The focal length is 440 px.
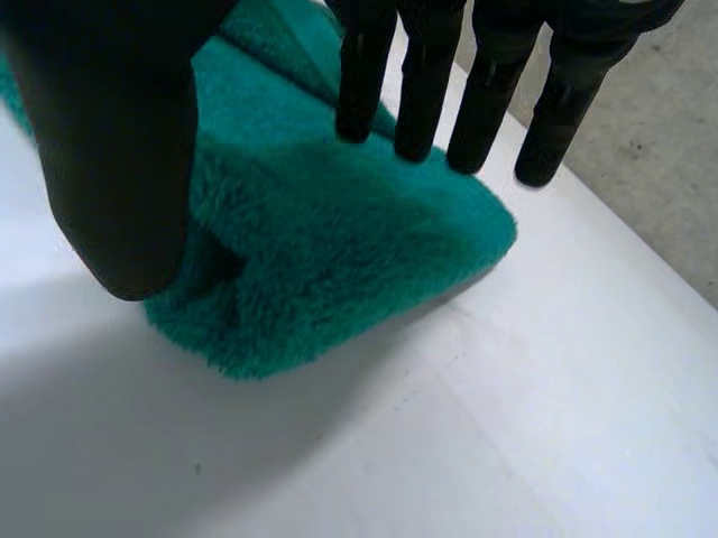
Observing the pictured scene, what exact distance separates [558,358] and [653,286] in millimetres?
294

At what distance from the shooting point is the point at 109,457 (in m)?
0.12

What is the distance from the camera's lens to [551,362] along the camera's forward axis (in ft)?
0.76

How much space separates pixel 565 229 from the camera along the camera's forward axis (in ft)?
1.33

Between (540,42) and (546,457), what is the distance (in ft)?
2.00

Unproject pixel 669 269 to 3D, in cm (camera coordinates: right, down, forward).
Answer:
(40.2, 0.5, 56.1)

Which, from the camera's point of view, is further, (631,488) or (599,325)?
(599,325)

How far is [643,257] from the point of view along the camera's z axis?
1.710 feet

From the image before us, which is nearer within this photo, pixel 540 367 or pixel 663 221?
pixel 540 367

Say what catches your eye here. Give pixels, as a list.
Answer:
- green towel (324, 248)

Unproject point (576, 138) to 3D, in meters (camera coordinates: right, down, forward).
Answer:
(0.308, -0.177, 0.613)

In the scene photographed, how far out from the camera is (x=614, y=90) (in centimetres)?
57.4

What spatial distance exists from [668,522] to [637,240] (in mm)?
455

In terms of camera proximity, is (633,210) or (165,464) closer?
(165,464)

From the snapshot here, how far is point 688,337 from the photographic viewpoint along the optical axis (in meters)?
0.40

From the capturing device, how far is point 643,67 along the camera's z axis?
0.55 m

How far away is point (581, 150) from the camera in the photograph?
24.11 inches

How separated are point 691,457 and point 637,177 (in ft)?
1.44
